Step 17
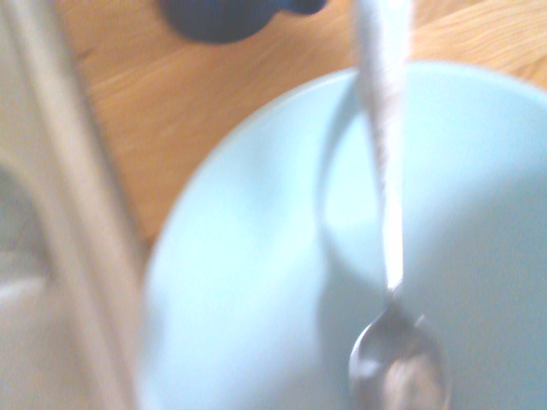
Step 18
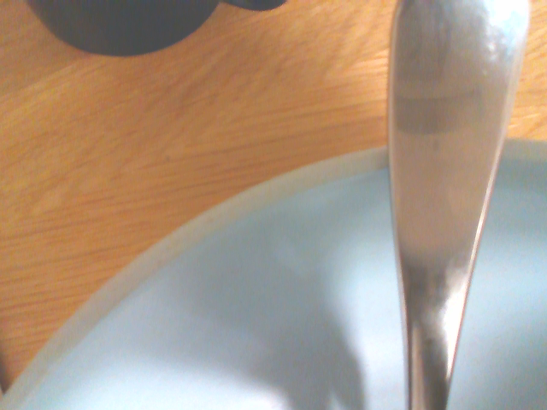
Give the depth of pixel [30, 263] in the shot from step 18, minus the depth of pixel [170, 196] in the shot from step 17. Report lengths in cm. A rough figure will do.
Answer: -11 cm.
